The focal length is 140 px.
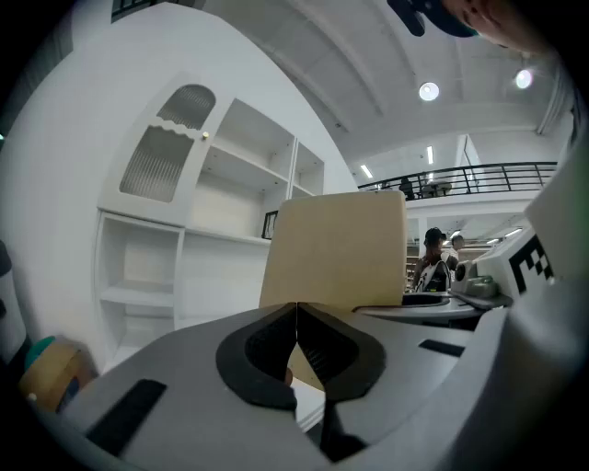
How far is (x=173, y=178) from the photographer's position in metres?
0.34

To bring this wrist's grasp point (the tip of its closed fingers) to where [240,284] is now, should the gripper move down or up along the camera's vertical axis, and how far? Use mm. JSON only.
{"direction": "down", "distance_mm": 222}

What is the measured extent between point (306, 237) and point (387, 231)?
8.8cm

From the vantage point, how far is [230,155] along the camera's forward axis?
1.577 ft

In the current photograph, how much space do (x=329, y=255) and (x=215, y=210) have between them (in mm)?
683

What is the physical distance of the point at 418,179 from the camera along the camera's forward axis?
3.06 m

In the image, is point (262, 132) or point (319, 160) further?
point (319, 160)

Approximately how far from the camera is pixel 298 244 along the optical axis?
0.17 metres

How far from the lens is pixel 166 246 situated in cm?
47.7

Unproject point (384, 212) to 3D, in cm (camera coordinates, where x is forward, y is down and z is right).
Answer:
(12.3, -2.2, 8.8)

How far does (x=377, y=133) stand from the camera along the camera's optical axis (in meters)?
3.34

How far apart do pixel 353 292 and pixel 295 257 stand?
76 millimetres

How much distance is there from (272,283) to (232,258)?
0.61m

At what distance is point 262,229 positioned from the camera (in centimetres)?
75.5

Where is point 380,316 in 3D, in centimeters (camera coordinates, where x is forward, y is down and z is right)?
(8.9, 6.4, 6.6)

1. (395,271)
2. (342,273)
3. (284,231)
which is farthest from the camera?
(284,231)

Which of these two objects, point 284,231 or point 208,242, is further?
point 208,242

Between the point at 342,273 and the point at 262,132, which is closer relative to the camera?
the point at 342,273

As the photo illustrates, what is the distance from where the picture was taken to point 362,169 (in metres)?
4.07

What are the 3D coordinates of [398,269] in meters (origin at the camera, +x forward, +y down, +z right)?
(0.106, 0.032, 0.093)

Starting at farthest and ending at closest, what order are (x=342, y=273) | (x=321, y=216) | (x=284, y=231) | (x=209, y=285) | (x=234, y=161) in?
(x=209, y=285) → (x=234, y=161) → (x=284, y=231) → (x=321, y=216) → (x=342, y=273)

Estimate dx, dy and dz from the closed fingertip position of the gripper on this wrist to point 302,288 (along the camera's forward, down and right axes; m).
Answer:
(0.041, 0.007, -0.001)

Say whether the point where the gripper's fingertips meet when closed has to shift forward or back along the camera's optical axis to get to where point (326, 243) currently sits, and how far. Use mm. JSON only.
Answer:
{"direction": "forward", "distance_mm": 39}

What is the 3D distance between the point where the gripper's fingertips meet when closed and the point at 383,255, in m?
0.08

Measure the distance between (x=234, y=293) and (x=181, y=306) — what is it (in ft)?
0.89

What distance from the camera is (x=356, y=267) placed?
12.7cm

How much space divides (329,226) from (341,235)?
0.02 meters
